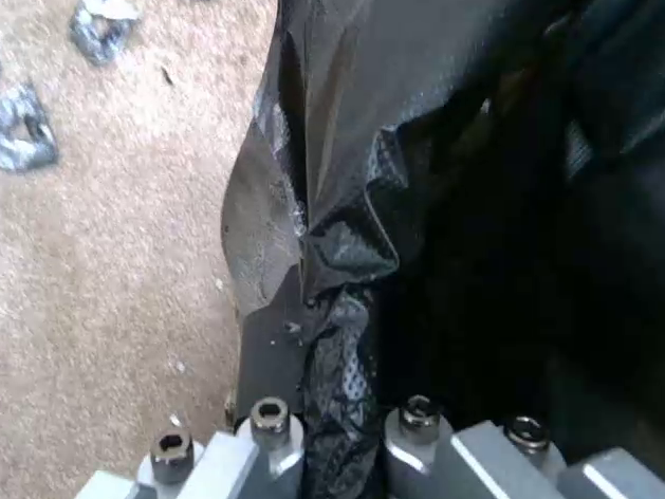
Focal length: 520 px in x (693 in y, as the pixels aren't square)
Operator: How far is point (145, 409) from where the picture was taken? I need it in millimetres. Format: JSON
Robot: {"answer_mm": 338}
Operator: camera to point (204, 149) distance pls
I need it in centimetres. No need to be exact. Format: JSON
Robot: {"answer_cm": 43}
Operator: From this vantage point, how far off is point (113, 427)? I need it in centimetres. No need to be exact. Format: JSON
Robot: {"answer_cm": 33}
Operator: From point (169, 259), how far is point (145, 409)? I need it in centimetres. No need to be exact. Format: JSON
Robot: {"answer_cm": 9}
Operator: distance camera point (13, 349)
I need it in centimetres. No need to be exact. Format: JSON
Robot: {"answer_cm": 32}
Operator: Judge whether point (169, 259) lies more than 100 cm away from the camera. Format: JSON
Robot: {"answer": false}
